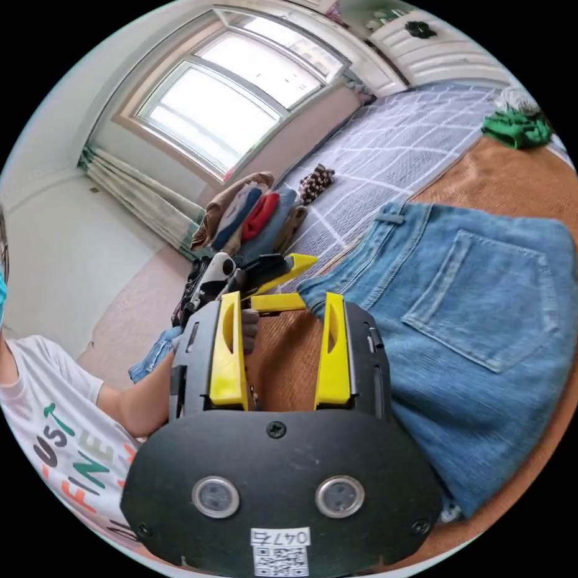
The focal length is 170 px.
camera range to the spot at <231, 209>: 0.448 m
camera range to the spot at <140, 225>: 1.406 m
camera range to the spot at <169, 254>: 1.585 m
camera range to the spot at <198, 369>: 0.065 m
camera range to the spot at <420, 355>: 0.133 m
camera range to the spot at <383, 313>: 0.196 m
